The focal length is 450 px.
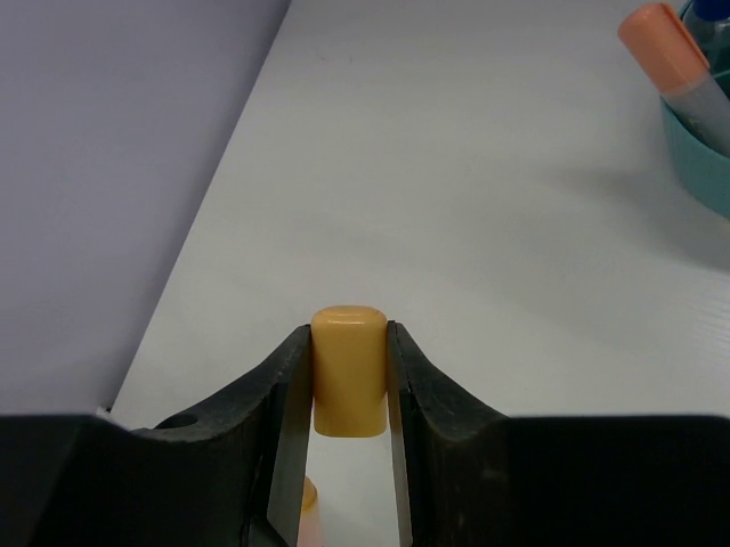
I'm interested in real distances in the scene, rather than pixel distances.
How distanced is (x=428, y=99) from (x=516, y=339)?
0.853 feet

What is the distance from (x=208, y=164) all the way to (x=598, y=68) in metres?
0.520

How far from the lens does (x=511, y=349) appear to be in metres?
0.336

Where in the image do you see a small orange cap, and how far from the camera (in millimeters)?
(349, 367), 137 millimeters

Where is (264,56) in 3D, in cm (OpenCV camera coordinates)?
(-15.6, -33.4, 67.9)

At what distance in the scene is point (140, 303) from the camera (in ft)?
2.139

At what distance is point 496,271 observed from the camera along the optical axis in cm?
36.0

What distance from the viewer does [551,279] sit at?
33.3cm

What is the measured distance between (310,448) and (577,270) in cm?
27.6

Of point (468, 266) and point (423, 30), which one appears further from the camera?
point (423, 30)

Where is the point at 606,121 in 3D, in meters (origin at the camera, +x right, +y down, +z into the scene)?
(0.184, -0.120, 0.344)

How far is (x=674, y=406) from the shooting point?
27.0 cm

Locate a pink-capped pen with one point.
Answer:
[671,51]

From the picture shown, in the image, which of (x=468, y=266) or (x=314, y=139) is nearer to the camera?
(x=468, y=266)

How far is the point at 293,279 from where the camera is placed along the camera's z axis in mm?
492

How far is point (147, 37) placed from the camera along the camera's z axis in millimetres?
559

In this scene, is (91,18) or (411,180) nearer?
(411,180)

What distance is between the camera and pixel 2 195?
50.0 cm

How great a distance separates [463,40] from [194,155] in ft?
1.321
